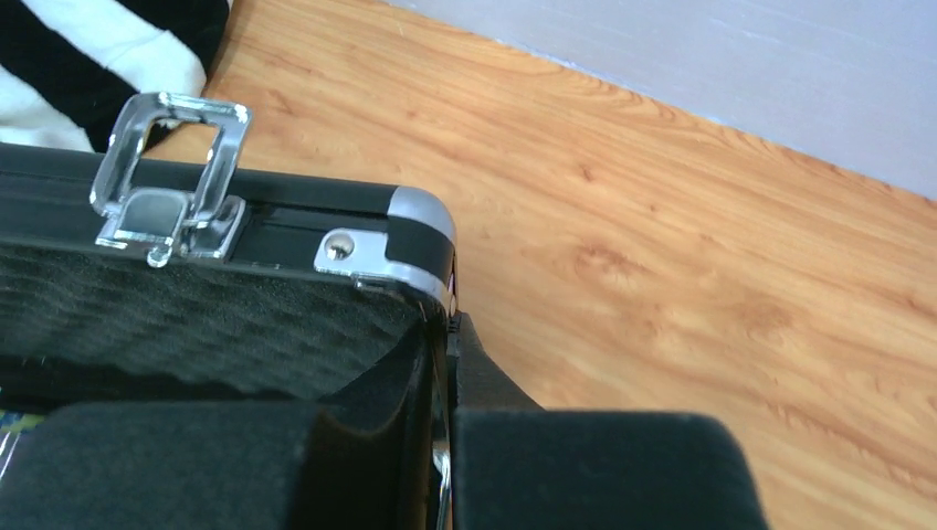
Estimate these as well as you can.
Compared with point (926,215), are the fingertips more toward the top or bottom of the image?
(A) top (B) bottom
(B)
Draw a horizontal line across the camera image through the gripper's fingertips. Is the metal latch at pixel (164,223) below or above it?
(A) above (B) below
(A)
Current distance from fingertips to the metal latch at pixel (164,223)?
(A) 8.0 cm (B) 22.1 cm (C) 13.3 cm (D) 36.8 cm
(A)
